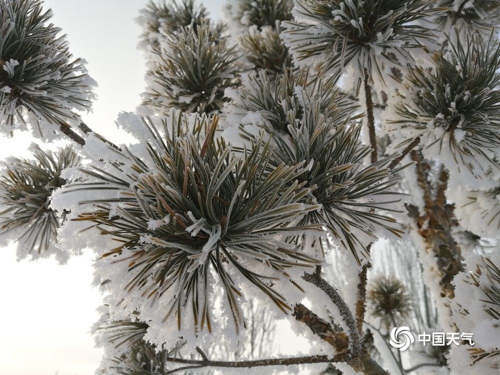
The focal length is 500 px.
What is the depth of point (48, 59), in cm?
41.6
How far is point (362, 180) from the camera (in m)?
0.33
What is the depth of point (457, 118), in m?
0.41
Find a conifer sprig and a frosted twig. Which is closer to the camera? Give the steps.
Conifer sprig: pixel (200, 218), depth ≈ 28.4 cm
Frosted twig: pixel (370, 117), depth ≈ 43.0 cm
Compare the depths: 28.4 < 43.0
Closer to the camera: conifer sprig
